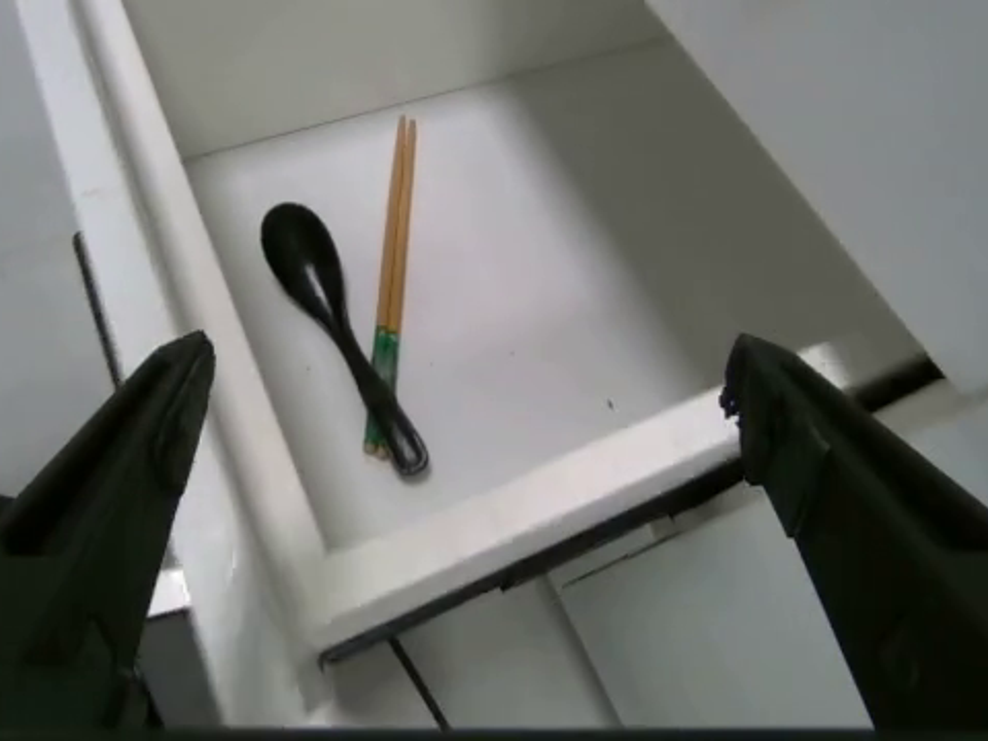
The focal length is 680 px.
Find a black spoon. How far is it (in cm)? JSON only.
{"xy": [295, 235], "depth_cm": 37.9}
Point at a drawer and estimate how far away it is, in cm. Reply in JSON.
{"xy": [620, 237], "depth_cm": 42.5}
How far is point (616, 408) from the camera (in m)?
0.38
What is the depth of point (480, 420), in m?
0.37
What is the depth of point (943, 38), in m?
0.17
